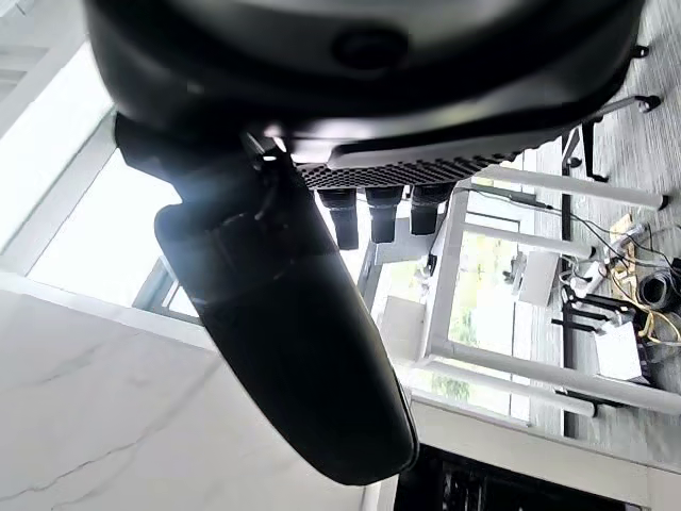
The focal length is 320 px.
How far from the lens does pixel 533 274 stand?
61.37 inches

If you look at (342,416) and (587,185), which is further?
(587,185)

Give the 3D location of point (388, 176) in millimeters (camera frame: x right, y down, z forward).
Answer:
(13, -24, 85)

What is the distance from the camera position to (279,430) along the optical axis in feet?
0.230

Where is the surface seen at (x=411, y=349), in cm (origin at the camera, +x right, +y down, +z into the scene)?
(22.5, 26.2, 101.6)

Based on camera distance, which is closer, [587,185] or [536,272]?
[587,185]

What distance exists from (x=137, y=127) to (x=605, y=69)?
73mm

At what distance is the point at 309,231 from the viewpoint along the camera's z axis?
0.198 ft

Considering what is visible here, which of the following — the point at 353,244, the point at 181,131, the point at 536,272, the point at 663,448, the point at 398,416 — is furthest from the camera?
the point at 536,272

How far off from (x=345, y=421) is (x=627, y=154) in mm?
1711

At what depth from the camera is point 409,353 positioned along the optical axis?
1.012 meters

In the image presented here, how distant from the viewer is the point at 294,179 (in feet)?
0.197

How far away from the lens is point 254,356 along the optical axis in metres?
0.063

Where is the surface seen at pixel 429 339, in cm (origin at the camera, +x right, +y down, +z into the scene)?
(25.0, 20.2, 89.8)

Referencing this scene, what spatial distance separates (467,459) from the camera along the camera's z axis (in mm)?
800

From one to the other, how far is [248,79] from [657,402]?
46.68 inches

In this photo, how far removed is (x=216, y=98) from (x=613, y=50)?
0.058 m

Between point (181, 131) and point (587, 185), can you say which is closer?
point (181, 131)

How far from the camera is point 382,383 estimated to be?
0.070 m

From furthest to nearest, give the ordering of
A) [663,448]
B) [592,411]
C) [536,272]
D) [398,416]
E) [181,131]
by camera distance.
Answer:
[536,272]
[592,411]
[663,448]
[398,416]
[181,131]

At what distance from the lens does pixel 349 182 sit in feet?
0.308

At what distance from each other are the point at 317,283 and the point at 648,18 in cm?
202.2

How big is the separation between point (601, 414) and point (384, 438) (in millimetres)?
1419
